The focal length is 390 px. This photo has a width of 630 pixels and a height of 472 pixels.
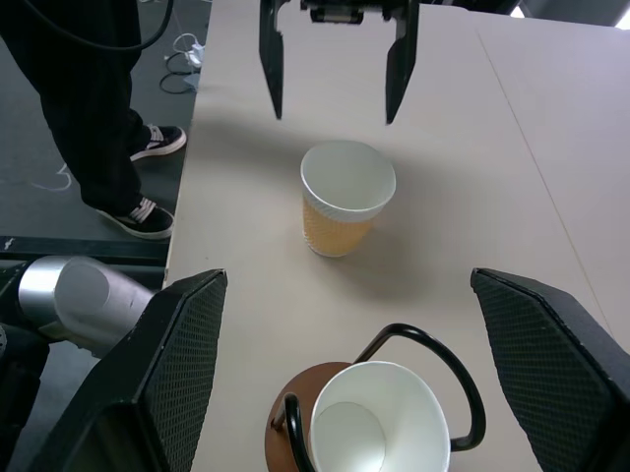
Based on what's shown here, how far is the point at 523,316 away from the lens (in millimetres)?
80

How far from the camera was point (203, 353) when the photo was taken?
0.08m

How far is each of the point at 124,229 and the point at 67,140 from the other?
1.227 ft

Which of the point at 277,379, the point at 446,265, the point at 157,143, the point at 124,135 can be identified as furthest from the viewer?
the point at 157,143

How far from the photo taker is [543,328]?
73 millimetres

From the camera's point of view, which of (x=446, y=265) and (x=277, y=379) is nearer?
(x=277, y=379)

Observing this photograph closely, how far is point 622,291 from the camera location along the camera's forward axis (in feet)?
1.24

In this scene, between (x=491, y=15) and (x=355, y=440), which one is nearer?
(x=355, y=440)

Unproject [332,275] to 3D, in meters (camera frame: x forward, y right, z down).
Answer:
(0.346, 0.020, 0.036)

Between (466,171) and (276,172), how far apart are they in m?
0.22

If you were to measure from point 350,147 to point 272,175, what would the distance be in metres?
0.11

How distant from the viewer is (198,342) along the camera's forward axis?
3.16 inches

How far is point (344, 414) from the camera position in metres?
0.27

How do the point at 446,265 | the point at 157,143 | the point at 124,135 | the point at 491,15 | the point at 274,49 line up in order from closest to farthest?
the point at 274,49 → the point at 446,265 → the point at 491,15 → the point at 124,135 → the point at 157,143

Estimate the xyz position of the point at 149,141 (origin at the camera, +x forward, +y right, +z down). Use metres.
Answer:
(1.242, -0.519, -0.306)

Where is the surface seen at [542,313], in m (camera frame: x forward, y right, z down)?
(0.074, 0.045, 0.015)

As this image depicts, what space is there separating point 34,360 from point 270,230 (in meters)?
0.26

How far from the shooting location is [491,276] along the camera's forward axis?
0.311 ft

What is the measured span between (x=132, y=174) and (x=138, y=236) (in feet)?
0.66

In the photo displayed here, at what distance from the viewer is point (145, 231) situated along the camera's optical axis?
1.14m

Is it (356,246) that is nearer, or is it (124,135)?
(356,246)

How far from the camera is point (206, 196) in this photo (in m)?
0.38

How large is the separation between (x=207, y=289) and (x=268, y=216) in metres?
0.29
